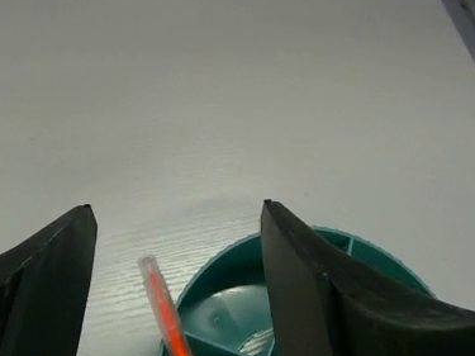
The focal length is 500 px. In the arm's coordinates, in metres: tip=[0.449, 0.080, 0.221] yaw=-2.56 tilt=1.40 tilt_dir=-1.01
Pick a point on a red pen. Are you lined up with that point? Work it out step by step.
Red pen: pixel (175, 347)
Spot straight below the gripper: (172, 287)
Offset right in the image ≈ 0.001 m
Offset up in the image ≈ -0.024 m
Image right, in the arm's axes = (cos(yaw), sin(yaw)) = (cos(-2.56), sin(-2.56)) = (-0.836, -0.549)
Image up, in the arm's axes = (-sin(yaw), cos(yaw)) = (0.549, -0.836)
Move = offset right × image right + offset up × image up = 0.001 × (-0.836, -0.549) + (-0.024) × (0.549, -0.836) = (-0.014, 0.020) m
Target = tip + move = (0.449, 0.080) + (-0.014, 0.020) = (0.435, 0.100) m
Distance to move = √((-0.014)² + 0.020²) = 0.024 m
Lined up (within 0.02 m)? 0.024 ≥ 0.02, so no
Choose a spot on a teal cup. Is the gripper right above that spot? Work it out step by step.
Teal cup: pixel (233, 266)
Spot straight below the gripper: (172, 287)
Offset right in the image ≈ 0.031 m
Offset up in the image ≈ 0.019 m
Image right, in the arm's axes = (cos(yaw), sin(yaw)) = (cos(-2.56), sin(-2.56)) = (-0.836, -0.549)
Image up, in the arm's axes = (-sin(yaw), cos(yaw)) = (0.549, -0.836)
Move = offset right × image right + offset up × image up = 0.031 × (-0.836, -0.549) + 0.019 × (0.549, -0.836) = (-0.015, -0.033) m
Target = tip + move = (0.449, 0.080) + (-0.015, -0.033) = (0.434, 0.047) m
Distance to move = √((-0.015)² + (-0.033)²) = 0.036 m
Lined up (within 0.02 m)? 0.036 ≥ 0.02, so no
